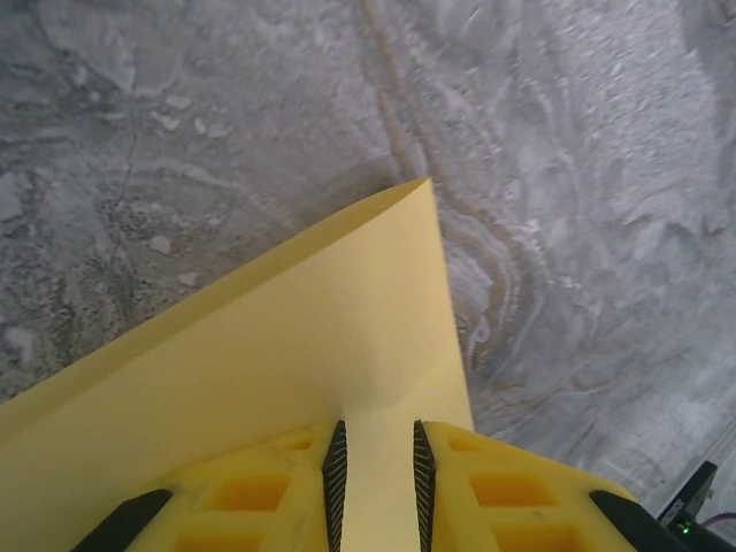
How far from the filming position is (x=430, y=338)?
10.6 centimetres

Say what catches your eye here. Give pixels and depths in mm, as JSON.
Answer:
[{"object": "sheet", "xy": [288, 368], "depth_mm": 79}]

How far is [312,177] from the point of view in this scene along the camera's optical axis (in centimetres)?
7.6

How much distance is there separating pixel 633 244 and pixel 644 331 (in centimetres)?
6.3

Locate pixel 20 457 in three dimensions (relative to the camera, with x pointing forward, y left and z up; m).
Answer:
(0.055, 0.044, -0.022)

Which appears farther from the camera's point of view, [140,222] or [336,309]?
[336,309]

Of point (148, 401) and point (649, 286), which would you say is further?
point (649, 286)

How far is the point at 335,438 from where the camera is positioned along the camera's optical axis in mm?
80

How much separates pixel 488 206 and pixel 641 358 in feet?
0.53

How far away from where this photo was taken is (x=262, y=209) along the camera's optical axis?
0.239ft

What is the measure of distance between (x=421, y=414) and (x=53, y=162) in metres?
0.09

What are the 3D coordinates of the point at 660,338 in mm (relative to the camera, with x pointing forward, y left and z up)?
(225, -145, -31)

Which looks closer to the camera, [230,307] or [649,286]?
[230,307]

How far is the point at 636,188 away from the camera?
15.2 cm

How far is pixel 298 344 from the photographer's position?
0.08m

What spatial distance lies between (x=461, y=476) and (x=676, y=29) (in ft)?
0.48

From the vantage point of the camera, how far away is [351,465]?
0.10 meters

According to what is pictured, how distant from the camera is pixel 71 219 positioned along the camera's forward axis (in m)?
0.06
